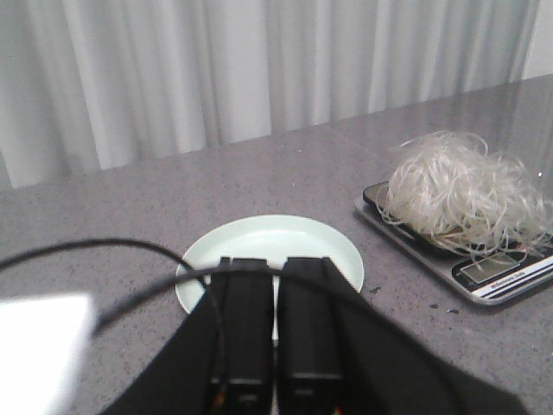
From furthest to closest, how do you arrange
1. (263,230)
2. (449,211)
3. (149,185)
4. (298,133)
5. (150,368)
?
1. (298,133)
2. (149,185)
3. (263,230)
4. (449,211)
5. (150,368)

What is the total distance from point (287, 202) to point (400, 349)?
497 millimetres

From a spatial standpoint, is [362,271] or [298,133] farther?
[298,133]

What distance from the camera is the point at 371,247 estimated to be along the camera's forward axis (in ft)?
1.537

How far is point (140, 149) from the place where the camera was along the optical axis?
2.417 ft

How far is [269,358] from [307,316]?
17mm

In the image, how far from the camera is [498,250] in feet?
1.375

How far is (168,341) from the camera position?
2.93 inches

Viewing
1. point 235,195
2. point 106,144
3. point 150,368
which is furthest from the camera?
point 106,144

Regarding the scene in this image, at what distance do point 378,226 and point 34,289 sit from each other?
37.1cm

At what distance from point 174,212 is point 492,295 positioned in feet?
1.250

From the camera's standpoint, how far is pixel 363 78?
86.2cm

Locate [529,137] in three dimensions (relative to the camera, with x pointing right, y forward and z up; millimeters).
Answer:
(422, 716, 86)

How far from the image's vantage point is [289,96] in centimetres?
81.4

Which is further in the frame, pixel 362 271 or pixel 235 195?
pixel 235 195

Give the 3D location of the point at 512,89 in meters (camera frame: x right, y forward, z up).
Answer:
(0.523, 0.950, 0.220)

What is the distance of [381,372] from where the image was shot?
0.067 metres

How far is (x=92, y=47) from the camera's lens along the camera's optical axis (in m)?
0.615

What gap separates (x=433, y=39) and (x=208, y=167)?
1.798 feet

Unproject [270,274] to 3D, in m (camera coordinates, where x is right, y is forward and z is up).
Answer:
(-0.002, 0.100, -0.020)

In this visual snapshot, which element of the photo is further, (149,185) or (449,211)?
(149,185)

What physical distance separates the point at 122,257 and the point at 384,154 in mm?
429

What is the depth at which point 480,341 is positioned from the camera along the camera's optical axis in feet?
1.152
